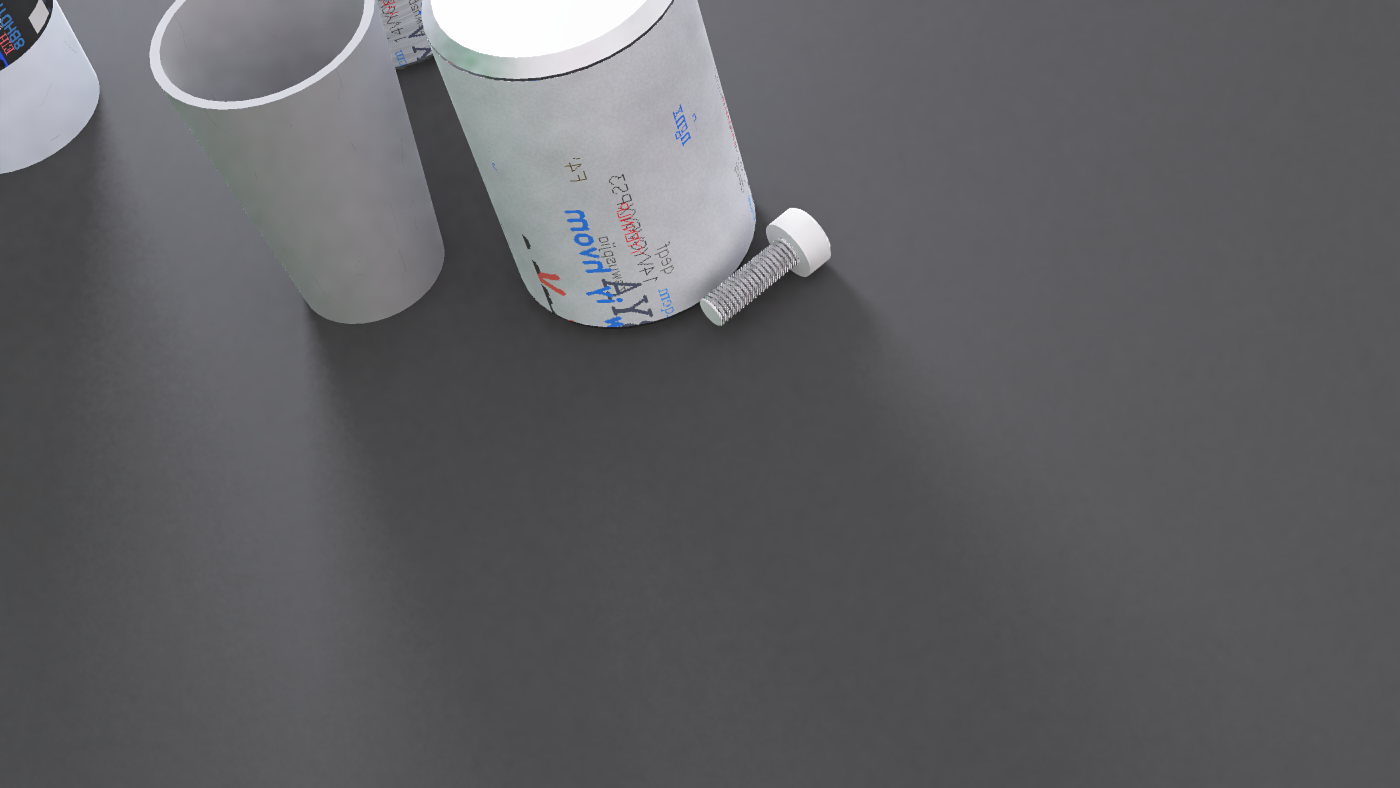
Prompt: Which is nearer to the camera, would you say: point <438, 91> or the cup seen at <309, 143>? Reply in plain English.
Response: Closer: the cup seen at <309, 143>

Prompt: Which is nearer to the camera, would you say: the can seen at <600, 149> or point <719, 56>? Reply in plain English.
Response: Closer: the can seen at <600, 149>

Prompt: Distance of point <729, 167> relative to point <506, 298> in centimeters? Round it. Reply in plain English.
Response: 9 cm

